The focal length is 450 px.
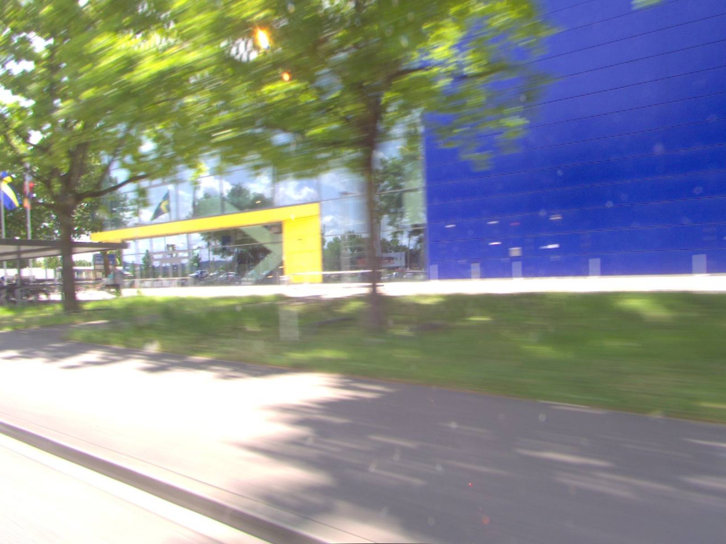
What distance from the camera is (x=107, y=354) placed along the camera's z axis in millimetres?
8103

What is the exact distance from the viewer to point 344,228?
1916 centimetres

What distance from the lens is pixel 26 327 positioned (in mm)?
12242

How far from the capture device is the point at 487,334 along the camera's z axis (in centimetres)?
860

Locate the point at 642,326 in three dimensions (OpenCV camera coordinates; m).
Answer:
(4.90, 0.91, 7.65)

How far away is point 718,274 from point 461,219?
11.6 m

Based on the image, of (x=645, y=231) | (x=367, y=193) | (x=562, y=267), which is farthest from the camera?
(x=562, y=267)

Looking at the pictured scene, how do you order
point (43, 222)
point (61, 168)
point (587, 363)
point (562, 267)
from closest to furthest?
1. point (587, 363)
2. point (61, 168)
3. point (562, 267)
4. point (43, 222)

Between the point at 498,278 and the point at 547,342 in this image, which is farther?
the point at 498,278

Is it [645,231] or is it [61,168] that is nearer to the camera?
[61,168]

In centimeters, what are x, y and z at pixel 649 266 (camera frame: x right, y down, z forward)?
(1279, -24, 1953)

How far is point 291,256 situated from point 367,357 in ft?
83.0

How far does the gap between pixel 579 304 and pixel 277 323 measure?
6892 mm

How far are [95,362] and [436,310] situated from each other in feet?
23.4

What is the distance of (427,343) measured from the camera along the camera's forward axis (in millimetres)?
7642

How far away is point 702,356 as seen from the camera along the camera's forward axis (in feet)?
18.9

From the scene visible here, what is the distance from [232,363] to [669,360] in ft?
20.5

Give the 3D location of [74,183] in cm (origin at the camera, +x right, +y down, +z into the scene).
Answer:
(-901, -265, 1423)

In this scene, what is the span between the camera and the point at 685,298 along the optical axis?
30.1ft

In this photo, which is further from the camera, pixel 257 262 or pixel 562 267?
pixel 257 262

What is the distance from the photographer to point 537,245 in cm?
2201

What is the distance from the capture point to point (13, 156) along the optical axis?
527 inches

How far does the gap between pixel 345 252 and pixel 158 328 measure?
978 centimetres
